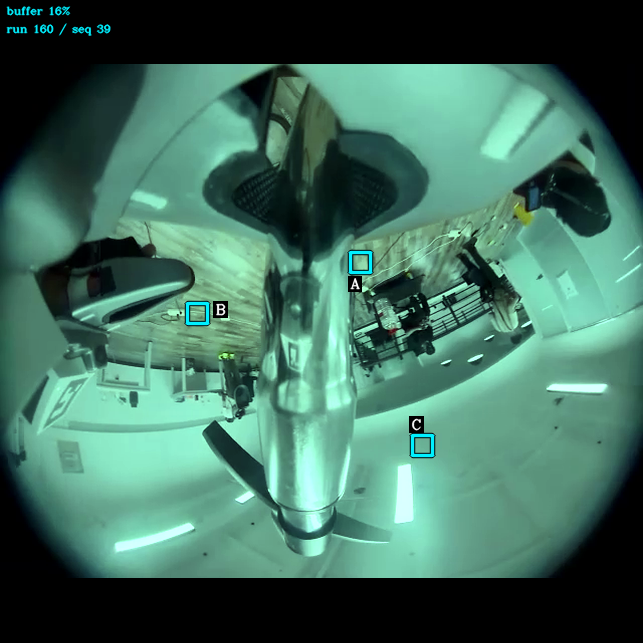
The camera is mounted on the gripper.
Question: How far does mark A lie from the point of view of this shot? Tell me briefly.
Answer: Mark A lies at roughly 1.55 meters from the camera.

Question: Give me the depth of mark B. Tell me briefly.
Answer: Along the camera's viewing axis, mark B is 1.47 meters out.

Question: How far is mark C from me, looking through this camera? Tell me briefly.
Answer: The distance between the lens and mark C is 2.40 meters.

